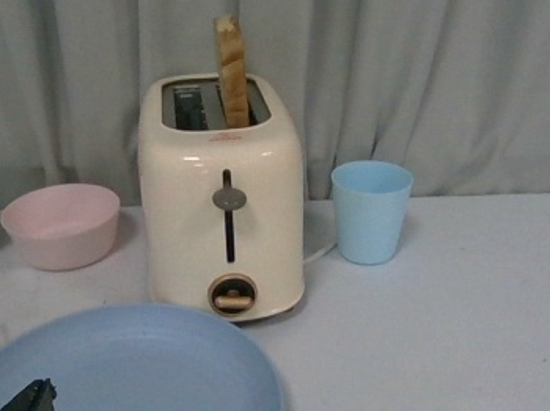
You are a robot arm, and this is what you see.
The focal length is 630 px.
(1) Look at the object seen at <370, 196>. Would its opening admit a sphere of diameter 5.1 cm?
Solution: Yes.
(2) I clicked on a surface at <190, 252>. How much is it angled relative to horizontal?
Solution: 87°.
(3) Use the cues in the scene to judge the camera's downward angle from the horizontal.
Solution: 27°.
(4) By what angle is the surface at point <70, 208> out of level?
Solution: 57°.
